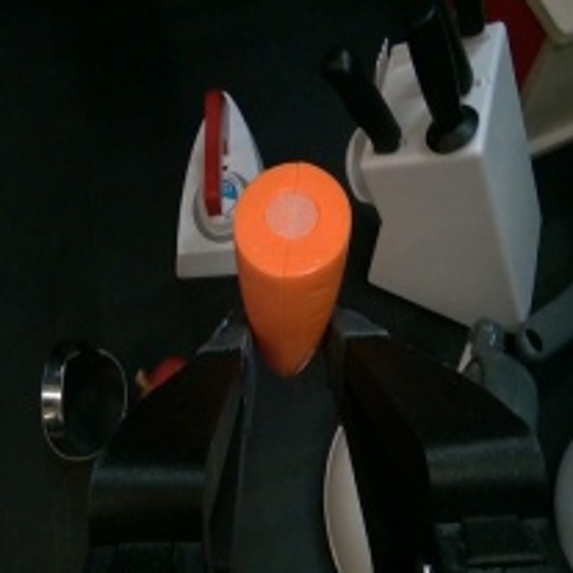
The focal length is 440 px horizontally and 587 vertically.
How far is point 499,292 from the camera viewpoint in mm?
246

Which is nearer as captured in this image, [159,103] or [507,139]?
[507,139]

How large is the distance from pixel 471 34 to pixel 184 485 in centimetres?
20.8

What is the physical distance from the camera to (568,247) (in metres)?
0.306

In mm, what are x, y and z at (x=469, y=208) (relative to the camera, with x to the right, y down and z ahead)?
(88, -28, 213)

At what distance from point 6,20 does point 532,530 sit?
0.539m

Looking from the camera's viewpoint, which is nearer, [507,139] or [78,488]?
[507,139]

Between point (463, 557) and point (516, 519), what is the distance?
0.44 inches

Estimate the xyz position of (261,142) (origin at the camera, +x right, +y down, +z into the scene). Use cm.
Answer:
(-2.1, -9.0, 36.2)

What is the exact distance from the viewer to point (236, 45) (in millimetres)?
404

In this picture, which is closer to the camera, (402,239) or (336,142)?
(402,239)

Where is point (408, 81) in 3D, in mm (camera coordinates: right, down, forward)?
(63, -80, 226)

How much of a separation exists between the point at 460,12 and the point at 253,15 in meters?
0.262

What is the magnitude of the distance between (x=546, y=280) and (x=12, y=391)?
1.233 ft

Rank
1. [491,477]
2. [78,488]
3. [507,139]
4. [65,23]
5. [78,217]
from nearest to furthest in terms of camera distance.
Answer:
[491,477]
[507,139]
[78,488]
[78,217]
[65,23]

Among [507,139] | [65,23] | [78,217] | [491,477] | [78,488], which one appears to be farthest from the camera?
[65,23]

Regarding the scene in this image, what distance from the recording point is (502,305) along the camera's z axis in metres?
0.253

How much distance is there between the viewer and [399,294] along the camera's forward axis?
0.980 ft

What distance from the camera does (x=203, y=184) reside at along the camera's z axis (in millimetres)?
304

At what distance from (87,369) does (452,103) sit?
0.808ft

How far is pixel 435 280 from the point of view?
265mm

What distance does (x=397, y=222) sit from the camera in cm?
24.3

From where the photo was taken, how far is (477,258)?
0.234 m
